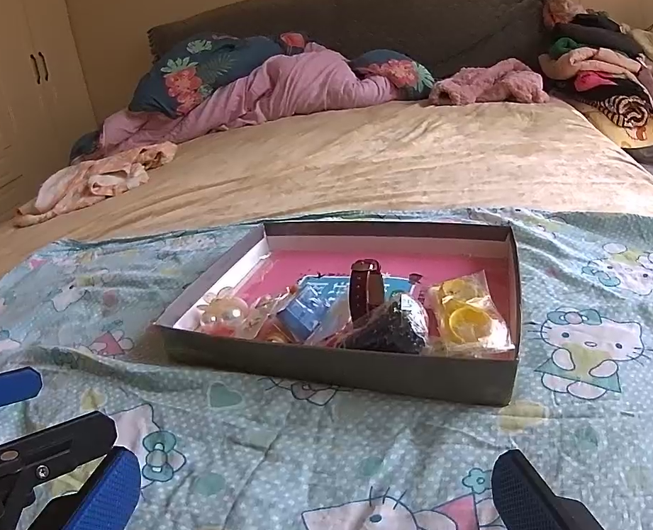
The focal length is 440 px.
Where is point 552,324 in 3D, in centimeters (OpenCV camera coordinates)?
(19.3, 4.4, 33.5)

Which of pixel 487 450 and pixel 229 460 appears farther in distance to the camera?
pixel 229 460

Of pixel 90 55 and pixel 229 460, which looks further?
pixel 90 55

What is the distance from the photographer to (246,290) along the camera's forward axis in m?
0.471

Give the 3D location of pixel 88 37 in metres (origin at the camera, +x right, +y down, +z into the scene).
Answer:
(-1.595, -1.650, 2.401)

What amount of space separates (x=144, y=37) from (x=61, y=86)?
2.182 ft

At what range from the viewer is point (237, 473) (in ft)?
0.859

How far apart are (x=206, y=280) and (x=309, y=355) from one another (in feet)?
0.596

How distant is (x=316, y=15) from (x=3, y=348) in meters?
2.070

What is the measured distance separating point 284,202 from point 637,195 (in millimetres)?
596

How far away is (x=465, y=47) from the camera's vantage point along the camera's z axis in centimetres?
181.2

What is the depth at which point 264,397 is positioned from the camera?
31.4cm

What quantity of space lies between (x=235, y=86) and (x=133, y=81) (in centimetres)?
144.9

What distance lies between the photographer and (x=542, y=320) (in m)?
0.341

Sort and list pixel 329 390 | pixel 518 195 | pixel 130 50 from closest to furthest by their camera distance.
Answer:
pixel 329 390 → pixel 518 195 → pixel 130 50

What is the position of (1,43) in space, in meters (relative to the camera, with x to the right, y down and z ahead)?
(-1.936, -1.473, 1.863)

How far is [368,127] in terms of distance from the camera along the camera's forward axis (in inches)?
46.35

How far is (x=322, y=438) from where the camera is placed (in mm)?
283

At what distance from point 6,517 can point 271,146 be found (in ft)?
3.840

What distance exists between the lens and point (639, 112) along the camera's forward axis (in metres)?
1.235

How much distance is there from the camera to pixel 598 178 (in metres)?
0.673

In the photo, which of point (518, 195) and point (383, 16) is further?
point (383, 16)

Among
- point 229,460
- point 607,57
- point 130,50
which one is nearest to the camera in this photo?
point 229,460
